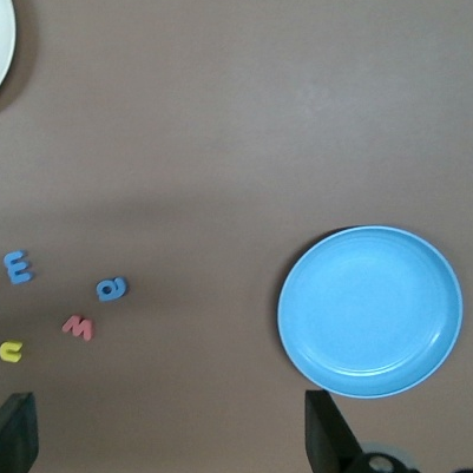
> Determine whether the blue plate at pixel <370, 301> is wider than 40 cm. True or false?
false
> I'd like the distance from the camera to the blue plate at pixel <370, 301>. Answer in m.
0.514 m
